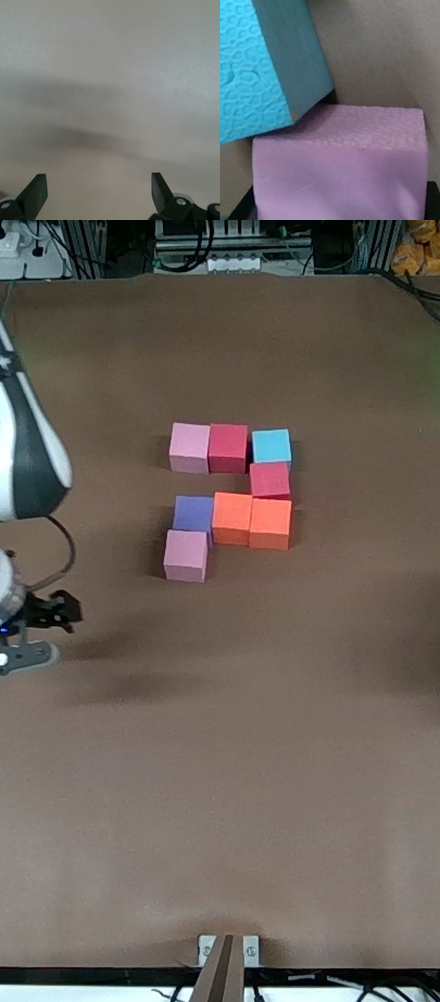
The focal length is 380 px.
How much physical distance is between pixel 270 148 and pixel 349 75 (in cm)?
6.4

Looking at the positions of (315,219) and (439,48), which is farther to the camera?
(439,48)

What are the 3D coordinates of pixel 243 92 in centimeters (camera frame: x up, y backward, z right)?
(0.6, -12.6, -2.8)

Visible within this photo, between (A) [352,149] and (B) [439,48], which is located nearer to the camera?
(A) [352,149]

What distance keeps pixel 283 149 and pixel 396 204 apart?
0.041m

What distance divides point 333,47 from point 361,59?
0.014 m

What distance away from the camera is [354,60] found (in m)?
0.177

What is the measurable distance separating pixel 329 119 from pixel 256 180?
3.7cm

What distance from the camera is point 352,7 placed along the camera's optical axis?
171 mm

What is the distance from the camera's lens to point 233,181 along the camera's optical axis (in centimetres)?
20.6

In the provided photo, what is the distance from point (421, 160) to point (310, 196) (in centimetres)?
3.9

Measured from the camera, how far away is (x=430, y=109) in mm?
175

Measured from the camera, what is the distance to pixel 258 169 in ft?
0.433

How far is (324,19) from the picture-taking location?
0.175 meters

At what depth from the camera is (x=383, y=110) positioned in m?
0.172

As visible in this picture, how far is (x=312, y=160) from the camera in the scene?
0.127 metres

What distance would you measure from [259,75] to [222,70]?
0.013m

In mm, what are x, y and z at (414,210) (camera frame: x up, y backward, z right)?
(-33, -125, 28)

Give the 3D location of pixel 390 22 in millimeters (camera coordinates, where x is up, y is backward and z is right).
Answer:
(40, -169, 28)

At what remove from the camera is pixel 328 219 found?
131mm

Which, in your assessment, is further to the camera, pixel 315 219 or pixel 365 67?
pixel 365 67
